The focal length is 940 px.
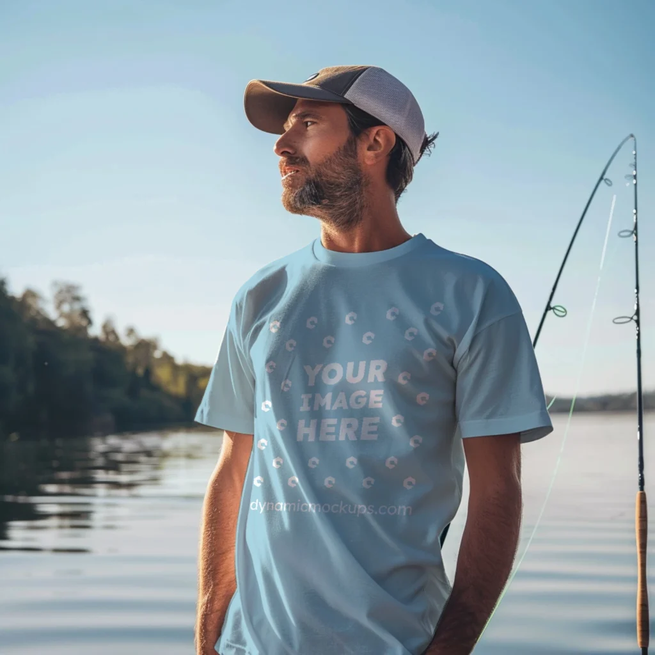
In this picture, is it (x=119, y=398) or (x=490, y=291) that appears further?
(x=119, y=398)

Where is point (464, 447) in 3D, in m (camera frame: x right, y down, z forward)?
(0.22, 0.19, 1.50)

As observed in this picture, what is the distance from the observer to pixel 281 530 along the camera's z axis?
1502 millimetres

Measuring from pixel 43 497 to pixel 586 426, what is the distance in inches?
1093

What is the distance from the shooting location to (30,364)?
38719 mm

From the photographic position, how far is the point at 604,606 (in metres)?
7.68

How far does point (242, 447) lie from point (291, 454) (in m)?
0.26

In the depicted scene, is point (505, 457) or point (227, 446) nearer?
point (505, 457)

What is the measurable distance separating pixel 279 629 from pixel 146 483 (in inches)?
700

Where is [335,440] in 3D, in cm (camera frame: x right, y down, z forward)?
(1, 18, 150)

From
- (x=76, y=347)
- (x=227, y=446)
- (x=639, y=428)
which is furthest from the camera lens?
(x=76, y=347)

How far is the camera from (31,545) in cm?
1123

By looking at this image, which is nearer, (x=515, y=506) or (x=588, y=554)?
(x=515, y=506)

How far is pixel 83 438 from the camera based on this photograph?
135 ft

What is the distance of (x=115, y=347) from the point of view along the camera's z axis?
50.0 metres

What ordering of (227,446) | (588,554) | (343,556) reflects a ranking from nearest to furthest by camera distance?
(343,556)
(227,446)
(588,554)

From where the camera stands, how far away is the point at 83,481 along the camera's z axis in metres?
20.4

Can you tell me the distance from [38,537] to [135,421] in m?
37.3

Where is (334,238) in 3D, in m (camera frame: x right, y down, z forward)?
(0.01, -0.16, 1.70)

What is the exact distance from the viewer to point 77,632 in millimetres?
7070

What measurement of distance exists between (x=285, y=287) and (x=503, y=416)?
0.47 meters

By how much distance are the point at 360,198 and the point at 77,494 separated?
1653cm

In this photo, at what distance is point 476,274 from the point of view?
1520 millimetres
